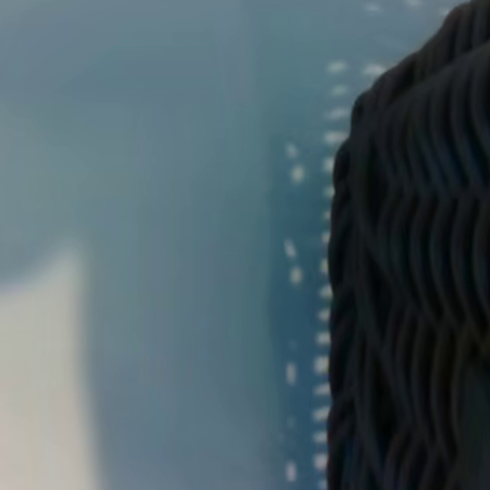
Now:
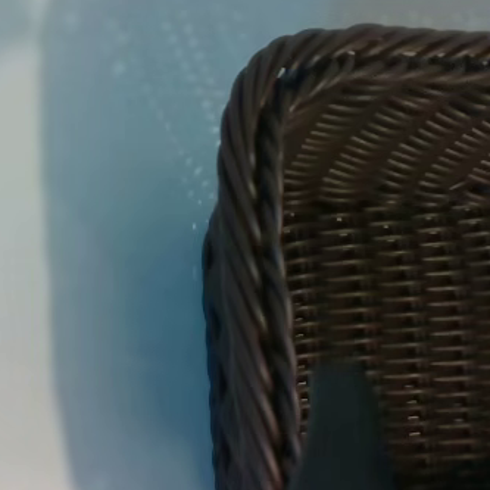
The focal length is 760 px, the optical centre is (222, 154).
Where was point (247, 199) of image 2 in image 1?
moved
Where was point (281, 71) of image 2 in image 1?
moved
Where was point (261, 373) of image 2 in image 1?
moved
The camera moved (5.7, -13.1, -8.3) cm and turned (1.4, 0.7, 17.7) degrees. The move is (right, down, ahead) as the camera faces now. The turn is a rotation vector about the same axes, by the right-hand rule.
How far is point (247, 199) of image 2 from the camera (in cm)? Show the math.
In image 1: it moved, so can't triangulate
Depth ≈ 11.1 cm
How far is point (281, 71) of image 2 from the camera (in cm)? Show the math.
In image 1: it moved, so can't triangulate
Depth ≈ 11.5 cm
